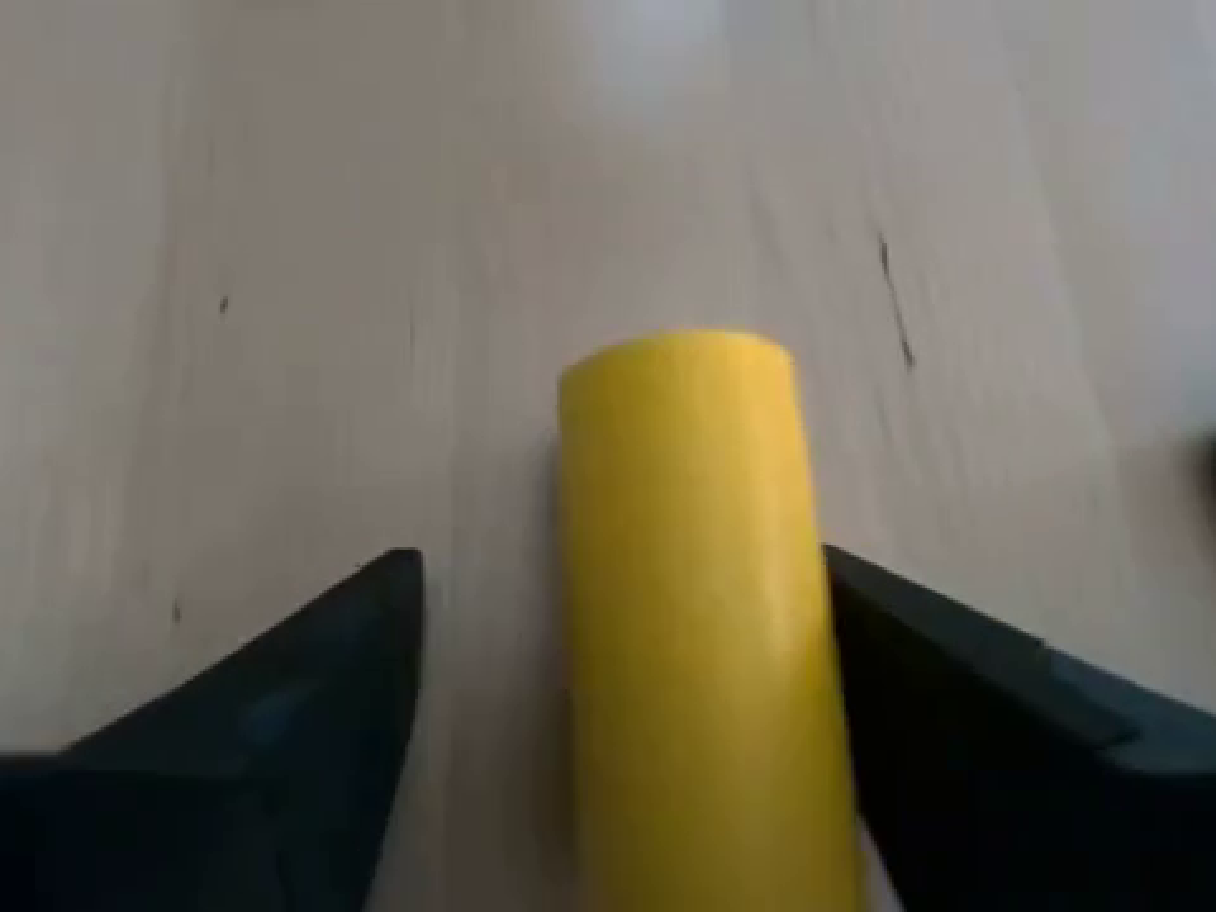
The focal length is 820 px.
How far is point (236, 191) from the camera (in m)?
0.130
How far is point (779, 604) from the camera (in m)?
0.077
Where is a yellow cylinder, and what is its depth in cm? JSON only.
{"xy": [710, 743], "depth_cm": 7.3}
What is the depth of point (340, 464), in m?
0.114
